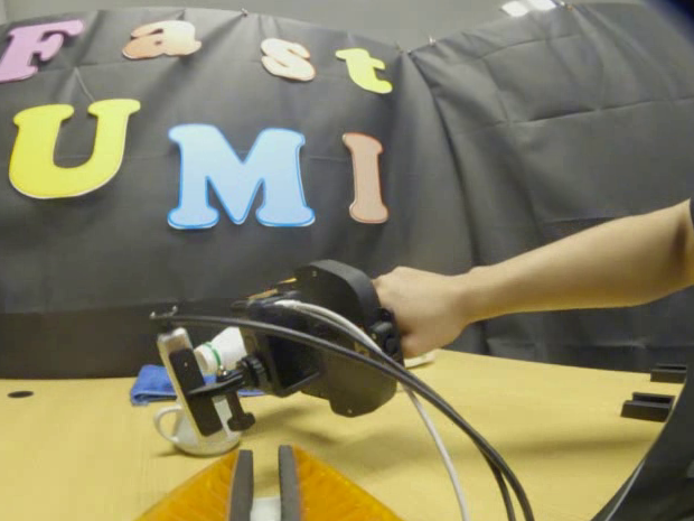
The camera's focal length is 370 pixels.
1. Tell me the distance from the viewpoint to the point at <113, 325>. (Unit: millimetres) Answer in JSON.
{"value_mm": 689}
2. How far away does the point at <418, 82> sit from the point where this was shot, in millimetres? Answer in JSON.
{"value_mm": 1306}
3. camera to the point at <246, 136> distance pls
(Unit: millimetres) Answer in JSON.
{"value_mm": 936}
4. From this vantage point, how far off is the point at <367, 49>, in millimetres? Answer in JSON.
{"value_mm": 1265}
5. Could you check which is nearer to the camera, the point at <423, 54> or the point at <13, 309>? Answer in JSON.
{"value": "point at <13, 309>"}
